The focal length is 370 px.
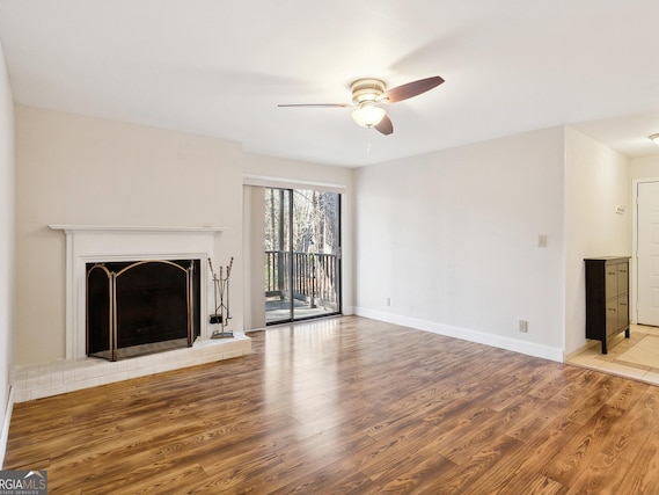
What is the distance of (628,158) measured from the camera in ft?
16.9

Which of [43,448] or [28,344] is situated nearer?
[43,448]

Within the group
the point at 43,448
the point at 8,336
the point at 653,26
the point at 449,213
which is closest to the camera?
the point at 653,26

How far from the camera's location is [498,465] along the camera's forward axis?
80.5 inches

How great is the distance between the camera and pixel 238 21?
2.01m

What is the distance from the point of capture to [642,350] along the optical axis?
13.2 feet

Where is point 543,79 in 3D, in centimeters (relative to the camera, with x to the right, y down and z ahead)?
(158, -124, 264)

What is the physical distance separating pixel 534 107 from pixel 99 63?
3.44 m

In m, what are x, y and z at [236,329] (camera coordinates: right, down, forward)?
(-1.11, 0.99, 4.48)

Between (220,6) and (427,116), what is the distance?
86.1 inches

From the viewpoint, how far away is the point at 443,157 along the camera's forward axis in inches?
190

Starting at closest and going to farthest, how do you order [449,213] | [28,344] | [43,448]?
1. [43,448]
2. [28,344]
3. [449,213]

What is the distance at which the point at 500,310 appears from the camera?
422 centimetres

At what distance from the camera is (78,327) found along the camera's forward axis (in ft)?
11.5

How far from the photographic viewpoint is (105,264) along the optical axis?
363 centimetres

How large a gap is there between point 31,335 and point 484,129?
478 cm

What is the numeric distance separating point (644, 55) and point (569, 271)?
214cm

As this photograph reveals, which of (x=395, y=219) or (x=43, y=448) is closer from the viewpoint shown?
(x=43, y=448)

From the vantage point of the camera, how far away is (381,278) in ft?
18.9

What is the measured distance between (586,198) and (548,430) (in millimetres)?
2797

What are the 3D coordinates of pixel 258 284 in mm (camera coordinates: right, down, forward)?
(-1000, 528, 5271)

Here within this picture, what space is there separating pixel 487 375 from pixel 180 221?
354 centimetres

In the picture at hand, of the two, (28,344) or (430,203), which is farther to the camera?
(430,203)
